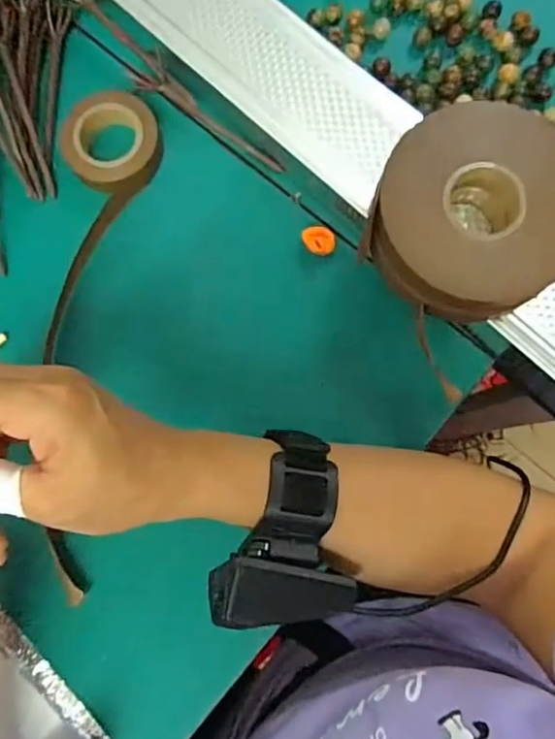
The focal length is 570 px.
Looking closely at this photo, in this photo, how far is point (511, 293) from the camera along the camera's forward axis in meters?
0.303

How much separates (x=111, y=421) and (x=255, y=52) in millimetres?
259

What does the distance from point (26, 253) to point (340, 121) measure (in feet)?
0.713

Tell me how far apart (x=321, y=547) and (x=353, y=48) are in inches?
12.64

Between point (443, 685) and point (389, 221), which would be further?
point (389, 221)

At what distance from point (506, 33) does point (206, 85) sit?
0.670ft

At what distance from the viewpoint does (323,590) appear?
28.4 centimetres

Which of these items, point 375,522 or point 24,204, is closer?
point 375,522

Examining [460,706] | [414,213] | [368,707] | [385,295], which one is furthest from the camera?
[385,295]

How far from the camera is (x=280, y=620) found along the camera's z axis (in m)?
0.271

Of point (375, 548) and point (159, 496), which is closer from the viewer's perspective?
point (159, 496)

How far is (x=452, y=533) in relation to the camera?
0.960ft

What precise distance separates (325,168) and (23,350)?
223mm

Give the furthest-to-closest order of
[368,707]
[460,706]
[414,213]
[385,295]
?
[385,295], [414,213], [368,707], [460,706]

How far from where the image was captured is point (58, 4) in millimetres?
379

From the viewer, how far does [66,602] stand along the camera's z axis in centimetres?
33.0

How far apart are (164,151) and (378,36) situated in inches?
6.58

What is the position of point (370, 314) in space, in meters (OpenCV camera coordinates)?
(0.058, -0.034, 0.354)

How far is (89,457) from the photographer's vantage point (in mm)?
233

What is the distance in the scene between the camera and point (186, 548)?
340 mm

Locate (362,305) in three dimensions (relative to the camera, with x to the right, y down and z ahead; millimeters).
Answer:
(53, -40, 355)

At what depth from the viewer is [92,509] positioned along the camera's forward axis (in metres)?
0.238

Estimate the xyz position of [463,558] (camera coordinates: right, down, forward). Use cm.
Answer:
(9.5, 9.7, 29.1)
